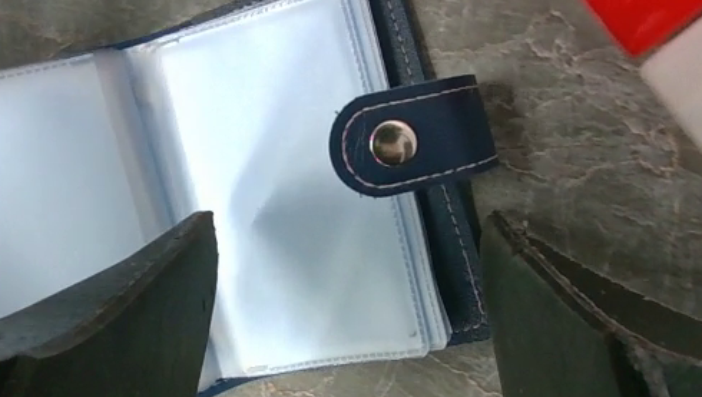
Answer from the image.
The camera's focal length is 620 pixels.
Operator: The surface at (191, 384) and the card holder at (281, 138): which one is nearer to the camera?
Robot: the surface at (191, 384)
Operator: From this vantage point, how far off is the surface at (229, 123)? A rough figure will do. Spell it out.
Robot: six inches
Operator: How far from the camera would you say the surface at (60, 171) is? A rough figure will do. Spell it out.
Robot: six inches
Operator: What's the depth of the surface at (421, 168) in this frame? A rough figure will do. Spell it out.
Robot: five inches
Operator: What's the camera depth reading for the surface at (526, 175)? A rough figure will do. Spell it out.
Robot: six inches
